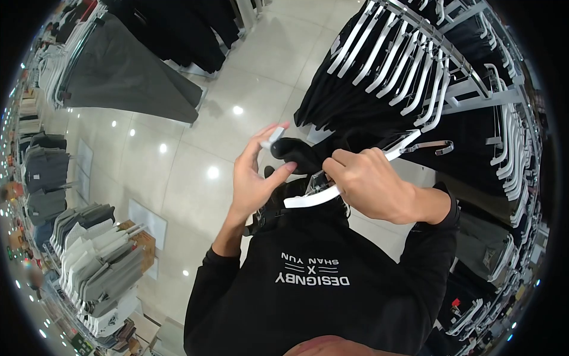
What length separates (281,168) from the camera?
26.6cm

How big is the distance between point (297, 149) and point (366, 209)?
0.13 meters

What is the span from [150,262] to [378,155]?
2.36 metres

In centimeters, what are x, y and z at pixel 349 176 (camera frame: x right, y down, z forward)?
(6.8, -0.2, 18.4)

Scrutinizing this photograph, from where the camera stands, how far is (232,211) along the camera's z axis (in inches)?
11.70

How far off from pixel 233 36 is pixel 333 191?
60.61 inches

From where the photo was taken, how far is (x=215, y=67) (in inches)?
46.26

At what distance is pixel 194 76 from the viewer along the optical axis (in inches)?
56.81

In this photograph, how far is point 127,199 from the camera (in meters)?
1.55

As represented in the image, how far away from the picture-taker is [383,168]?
0.19 meters

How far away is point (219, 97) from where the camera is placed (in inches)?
57.21

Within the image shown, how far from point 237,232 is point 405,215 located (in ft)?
0.94

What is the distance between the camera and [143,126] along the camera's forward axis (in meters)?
1.45

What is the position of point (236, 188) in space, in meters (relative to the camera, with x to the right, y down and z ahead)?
(-0.075, 0.016, 0.280)

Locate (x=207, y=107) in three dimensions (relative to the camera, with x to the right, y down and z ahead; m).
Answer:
(-0.682, -0.640, 1.455)

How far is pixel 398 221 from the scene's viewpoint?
0.643 feet

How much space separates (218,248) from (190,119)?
43.76 inches
